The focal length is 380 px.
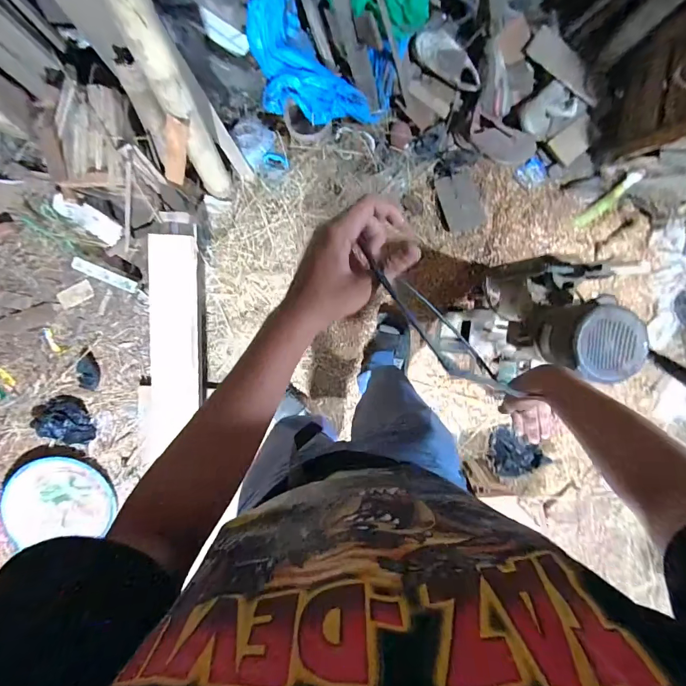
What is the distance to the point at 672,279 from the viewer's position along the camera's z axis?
124.6 cm

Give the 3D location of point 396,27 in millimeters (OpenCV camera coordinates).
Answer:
(144, -845, 1013)

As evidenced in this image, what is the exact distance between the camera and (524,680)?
15.0 centimetres

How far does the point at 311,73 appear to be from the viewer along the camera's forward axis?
105.1 cm

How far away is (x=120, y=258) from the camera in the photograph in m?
1.291

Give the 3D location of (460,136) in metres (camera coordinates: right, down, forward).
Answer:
(0.374, -0.655, 1.201)

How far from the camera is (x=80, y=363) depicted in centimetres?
136.5

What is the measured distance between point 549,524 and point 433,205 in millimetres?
1233

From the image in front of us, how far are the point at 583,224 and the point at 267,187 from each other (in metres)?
1.030

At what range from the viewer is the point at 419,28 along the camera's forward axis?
1031 millimetres

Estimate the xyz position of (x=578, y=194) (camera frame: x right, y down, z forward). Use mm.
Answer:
(765, -481, 1230)

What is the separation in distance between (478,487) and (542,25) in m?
1.479

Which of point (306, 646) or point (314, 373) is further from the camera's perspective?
point (314, 373)

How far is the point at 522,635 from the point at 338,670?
82 millimetres

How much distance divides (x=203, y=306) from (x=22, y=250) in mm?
650

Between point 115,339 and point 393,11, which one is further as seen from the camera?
point 115,339

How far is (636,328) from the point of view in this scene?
24.86 inches

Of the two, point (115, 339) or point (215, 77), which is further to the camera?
point (115, 339)

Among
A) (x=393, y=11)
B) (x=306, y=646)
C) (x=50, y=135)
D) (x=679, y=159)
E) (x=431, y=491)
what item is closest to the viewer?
(x=306, y=646)

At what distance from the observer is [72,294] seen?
132.3cm

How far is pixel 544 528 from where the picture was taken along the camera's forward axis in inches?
56.25

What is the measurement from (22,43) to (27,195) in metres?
0.442

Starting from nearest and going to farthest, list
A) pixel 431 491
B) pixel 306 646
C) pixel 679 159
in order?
pixel 306 646 < pixel 431 491 < pixel 679 159
